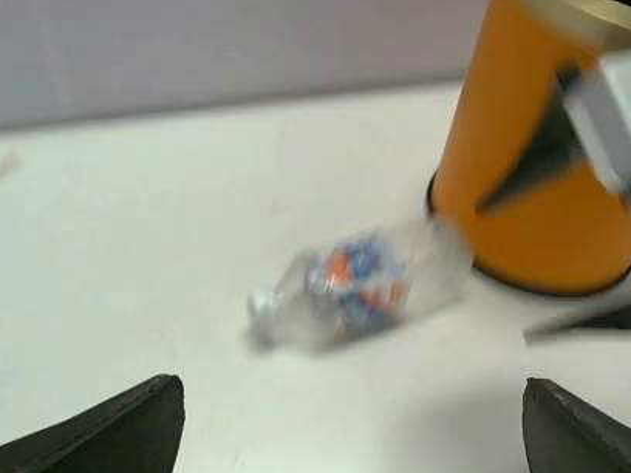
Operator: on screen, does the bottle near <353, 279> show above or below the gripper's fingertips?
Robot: above
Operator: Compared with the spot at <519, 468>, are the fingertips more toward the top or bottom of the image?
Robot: top
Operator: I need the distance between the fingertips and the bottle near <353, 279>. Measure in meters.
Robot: 0.341 m
